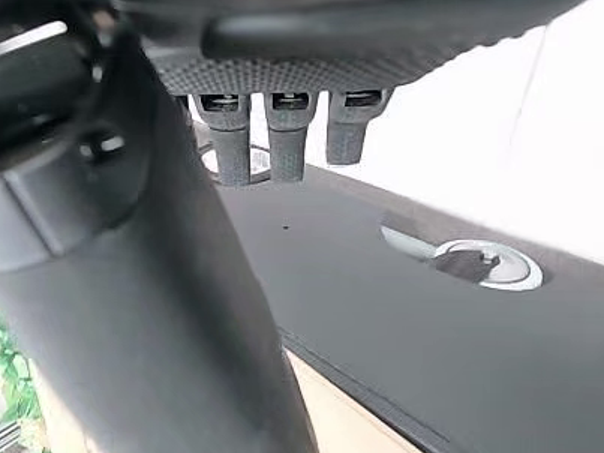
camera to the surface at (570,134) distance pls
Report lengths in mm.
approx. 598 mm
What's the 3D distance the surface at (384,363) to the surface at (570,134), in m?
approx. 0.360 m
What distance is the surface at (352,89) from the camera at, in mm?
approx. 96 mm
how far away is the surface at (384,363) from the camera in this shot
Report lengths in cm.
approx. 48.8 cm
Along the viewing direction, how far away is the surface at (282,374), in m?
approx. 0.116 m
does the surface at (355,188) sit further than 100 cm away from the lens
nope
